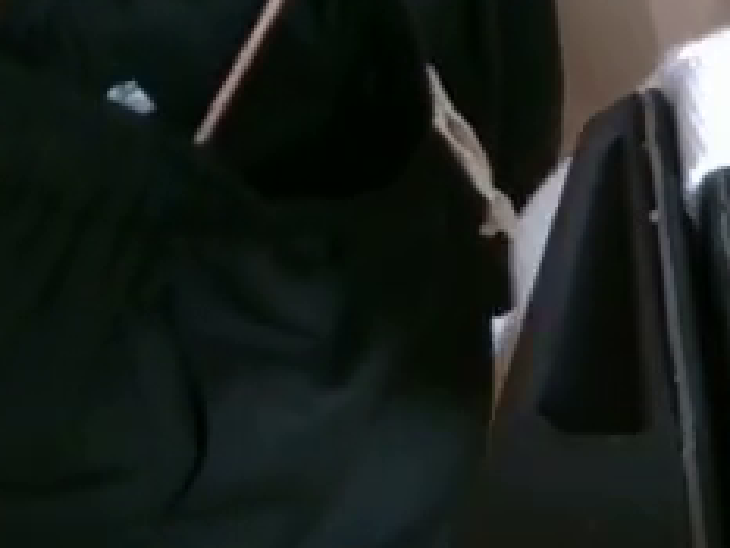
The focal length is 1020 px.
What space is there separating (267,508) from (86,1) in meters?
0.211

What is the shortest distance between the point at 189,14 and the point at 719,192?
1.121ft

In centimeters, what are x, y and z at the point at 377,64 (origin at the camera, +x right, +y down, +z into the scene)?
(0.6, -9.1, 44.0)

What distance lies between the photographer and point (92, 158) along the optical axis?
1.199ft

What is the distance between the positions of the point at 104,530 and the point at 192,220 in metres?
0.113

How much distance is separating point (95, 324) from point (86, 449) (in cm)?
4.3

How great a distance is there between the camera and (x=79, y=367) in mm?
380

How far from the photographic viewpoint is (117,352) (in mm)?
389

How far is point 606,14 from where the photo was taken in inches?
39.77

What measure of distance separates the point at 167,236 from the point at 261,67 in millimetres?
91

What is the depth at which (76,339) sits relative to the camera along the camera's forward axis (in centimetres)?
37.9

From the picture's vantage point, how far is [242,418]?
1.389 ft

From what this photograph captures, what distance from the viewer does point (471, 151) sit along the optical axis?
49.5 cm

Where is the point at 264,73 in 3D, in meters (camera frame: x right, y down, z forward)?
(-0.040, -0.085, 0.440)

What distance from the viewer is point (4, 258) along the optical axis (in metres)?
0.360

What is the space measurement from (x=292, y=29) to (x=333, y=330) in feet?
0.427

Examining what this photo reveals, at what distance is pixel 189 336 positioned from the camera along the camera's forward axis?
40.8 cm

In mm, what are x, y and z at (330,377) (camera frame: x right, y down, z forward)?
(-12, 44, 458)
